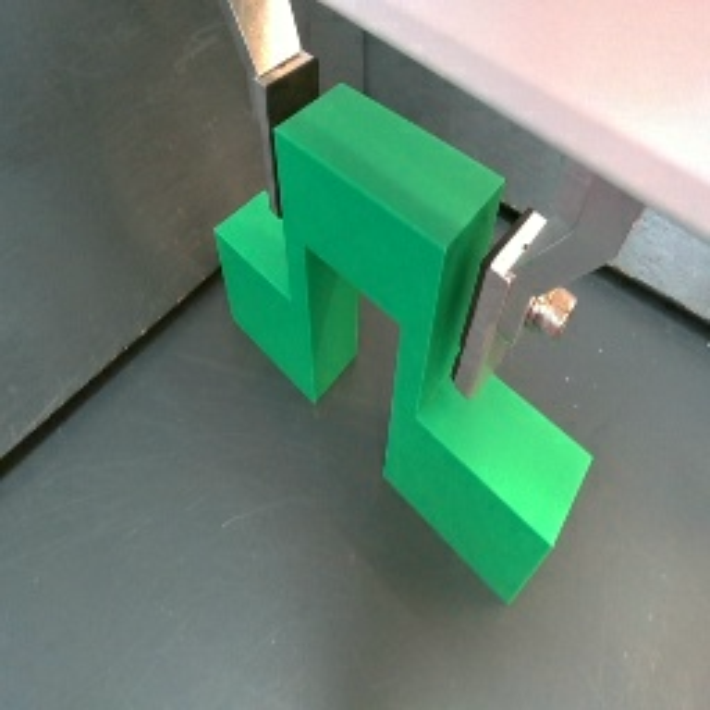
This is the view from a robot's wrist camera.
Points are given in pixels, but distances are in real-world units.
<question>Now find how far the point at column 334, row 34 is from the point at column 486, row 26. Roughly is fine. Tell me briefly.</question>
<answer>Looks like 240 mm.</answer>
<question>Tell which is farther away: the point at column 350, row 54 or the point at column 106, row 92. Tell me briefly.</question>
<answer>It's the point at column 350, row 54.</answer>
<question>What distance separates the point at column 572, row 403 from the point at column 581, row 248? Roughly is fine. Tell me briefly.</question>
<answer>Estimated: 127 mm.</answer>
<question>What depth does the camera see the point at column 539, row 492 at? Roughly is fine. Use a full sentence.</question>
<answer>The camera is 134 mm from the point at column 539, row 492.</answer>
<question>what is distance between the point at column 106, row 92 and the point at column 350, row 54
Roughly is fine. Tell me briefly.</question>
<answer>Estimated: 155 mm.</answer>
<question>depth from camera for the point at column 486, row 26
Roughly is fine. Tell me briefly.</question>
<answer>68 mm, roughly.</answer>
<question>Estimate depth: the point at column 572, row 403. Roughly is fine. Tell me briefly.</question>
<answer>Estimated at 204 mm.</answer>
